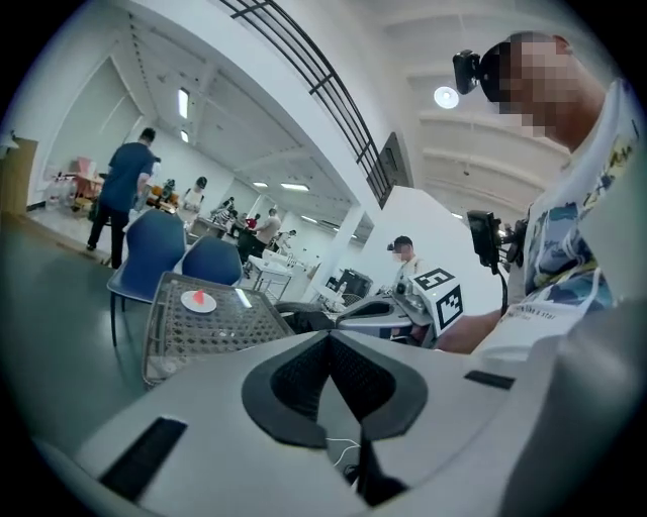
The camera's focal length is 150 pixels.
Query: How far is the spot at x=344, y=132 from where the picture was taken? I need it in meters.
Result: 2.28
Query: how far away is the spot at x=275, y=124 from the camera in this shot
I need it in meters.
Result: 2.04
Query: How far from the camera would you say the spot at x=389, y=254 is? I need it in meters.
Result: 3.57
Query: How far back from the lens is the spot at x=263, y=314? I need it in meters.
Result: 0.78
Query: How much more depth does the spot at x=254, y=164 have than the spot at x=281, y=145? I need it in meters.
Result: 1.59
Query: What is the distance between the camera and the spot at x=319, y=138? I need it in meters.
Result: 1.86
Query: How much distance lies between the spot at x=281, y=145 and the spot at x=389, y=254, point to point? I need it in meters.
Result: 3.47
